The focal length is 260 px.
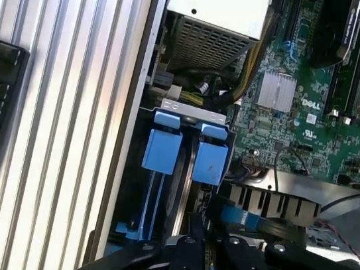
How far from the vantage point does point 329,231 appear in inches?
12.26

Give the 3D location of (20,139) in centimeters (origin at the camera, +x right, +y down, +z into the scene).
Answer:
(-18.7, 0.6, 30.9)

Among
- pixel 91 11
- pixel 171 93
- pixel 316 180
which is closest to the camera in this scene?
pixel 171 93

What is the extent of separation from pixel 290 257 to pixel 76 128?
288 millimetres

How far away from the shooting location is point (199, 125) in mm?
180

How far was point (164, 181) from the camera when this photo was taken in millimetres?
210

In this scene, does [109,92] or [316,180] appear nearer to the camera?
[109,92]

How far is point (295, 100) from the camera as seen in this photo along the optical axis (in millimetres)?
331

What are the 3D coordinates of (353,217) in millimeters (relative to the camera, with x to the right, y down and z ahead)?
(197, 93, 286)

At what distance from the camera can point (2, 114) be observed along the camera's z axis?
0.939ft

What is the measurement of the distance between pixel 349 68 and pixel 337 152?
4.30 inches

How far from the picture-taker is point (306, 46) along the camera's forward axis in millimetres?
330

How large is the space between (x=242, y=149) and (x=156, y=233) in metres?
0.159

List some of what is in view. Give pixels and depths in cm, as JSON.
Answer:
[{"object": "disk", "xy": [210, 164], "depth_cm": 17.5}]

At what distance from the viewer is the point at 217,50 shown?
0.667 ft

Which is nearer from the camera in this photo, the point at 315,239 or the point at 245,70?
the point at 245,70

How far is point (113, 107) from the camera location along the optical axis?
0.326 metres

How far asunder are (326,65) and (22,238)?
1.347ft
